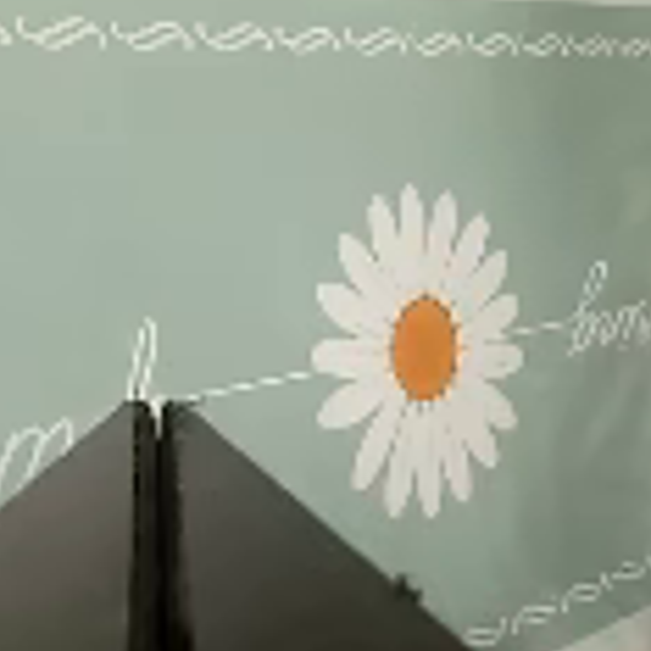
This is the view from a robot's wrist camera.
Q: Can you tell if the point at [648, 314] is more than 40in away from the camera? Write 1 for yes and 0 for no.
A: 0
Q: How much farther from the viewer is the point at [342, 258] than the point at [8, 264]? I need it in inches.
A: Just about 4.0in.
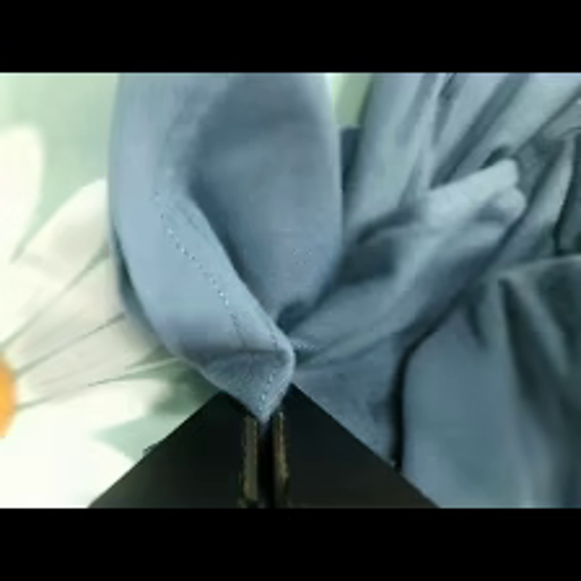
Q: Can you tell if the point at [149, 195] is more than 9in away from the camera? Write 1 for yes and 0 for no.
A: 0
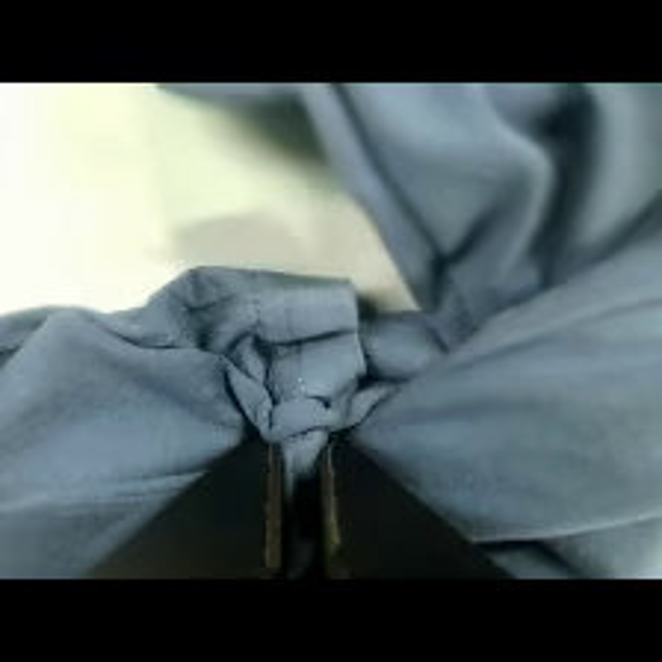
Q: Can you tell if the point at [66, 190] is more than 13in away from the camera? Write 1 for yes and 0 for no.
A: 0
